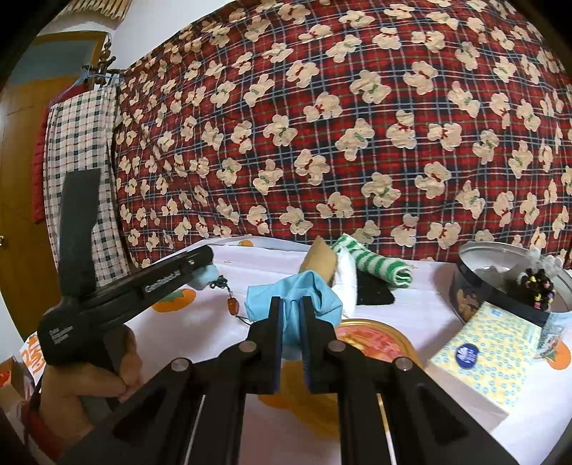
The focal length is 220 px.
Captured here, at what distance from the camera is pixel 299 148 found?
1.374 ft

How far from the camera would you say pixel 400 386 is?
0.054m

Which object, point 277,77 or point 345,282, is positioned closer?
point 345,282

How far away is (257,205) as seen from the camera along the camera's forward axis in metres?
0.518

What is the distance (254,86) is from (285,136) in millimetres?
152

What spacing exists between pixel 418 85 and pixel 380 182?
0.222 m

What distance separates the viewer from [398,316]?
26.4 cm

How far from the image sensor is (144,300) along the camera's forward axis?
4.09 inches

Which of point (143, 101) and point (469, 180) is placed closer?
point (469, 180)

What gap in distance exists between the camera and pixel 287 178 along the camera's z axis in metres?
0.449

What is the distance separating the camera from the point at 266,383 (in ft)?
0.211

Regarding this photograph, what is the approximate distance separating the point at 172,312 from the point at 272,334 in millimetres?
284

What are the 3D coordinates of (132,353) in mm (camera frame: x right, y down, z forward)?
(-112, 77, 114)

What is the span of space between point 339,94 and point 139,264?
3.098ft

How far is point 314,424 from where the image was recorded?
0.112m

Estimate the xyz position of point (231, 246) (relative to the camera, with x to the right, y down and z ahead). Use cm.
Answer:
(-15.5, -0.1, 58.9)

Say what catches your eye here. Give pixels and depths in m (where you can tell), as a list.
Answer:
- checked garment (82, 137)
- light blue cloth (296, 297): 0.127 m
- orange bead (233, 304)
- green-and-white striped sock (378, 265): 0.320 m

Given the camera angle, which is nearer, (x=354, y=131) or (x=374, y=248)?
(x=354, y=131)
